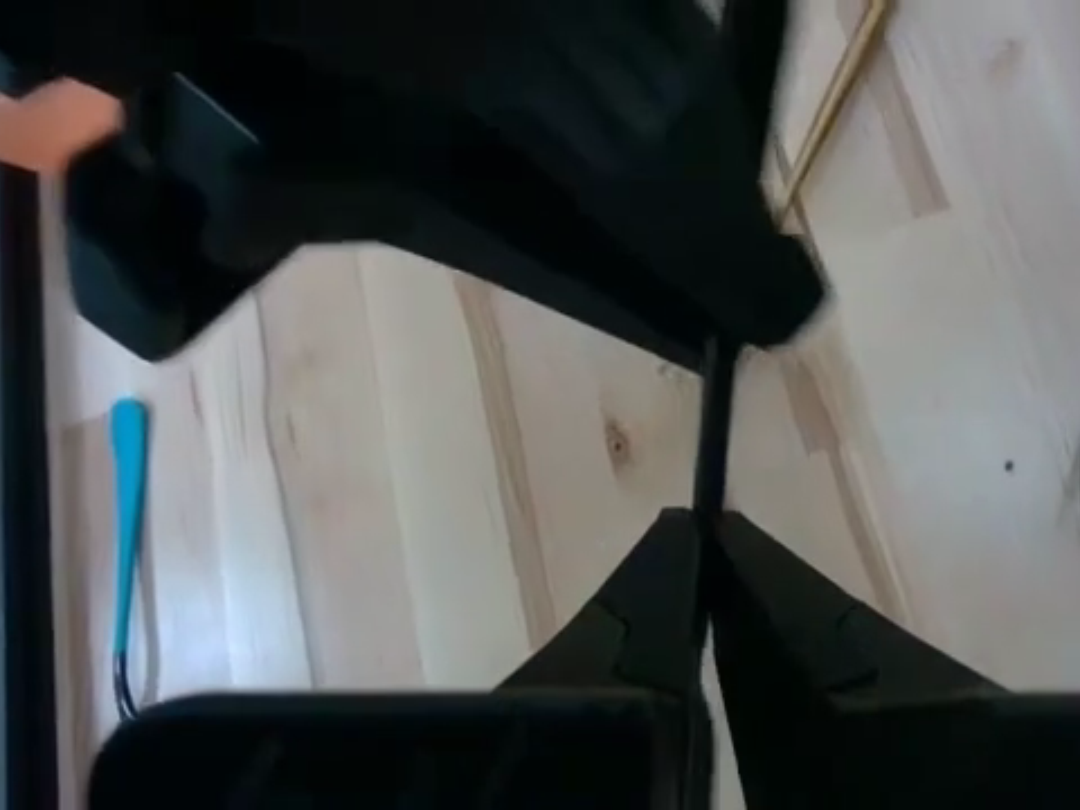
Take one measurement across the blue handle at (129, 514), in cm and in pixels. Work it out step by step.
Physical size ≈ 9.8 cm
Edges: (129, 399), (129, 622)
Size in the image = 622 - 399 = 223 px
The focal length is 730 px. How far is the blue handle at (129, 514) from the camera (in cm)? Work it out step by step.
Distance from the camera = focal length * physical size / size in the image = 730 * 9.8 / 223 = 32.1 cm
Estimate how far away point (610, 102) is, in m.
0.083
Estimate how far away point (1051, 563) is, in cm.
20.7
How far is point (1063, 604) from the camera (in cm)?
20.5
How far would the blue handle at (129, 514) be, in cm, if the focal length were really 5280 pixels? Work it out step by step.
Distance from the camera = focal length * physical size / size in the image = 5280 * 9.8 / 223 = 232.0 cm
